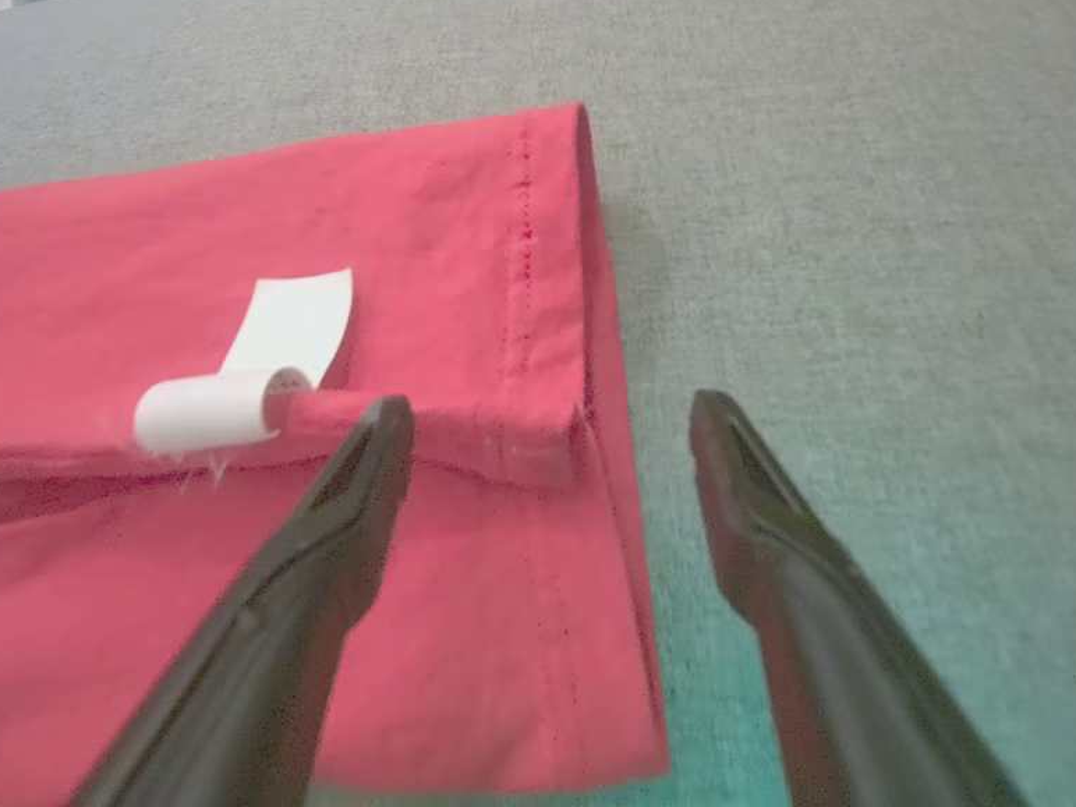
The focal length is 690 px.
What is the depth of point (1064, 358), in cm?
14.5
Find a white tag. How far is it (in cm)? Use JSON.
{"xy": [200, 411], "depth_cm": 12.3}
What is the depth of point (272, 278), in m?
0.162
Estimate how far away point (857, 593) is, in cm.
7.1
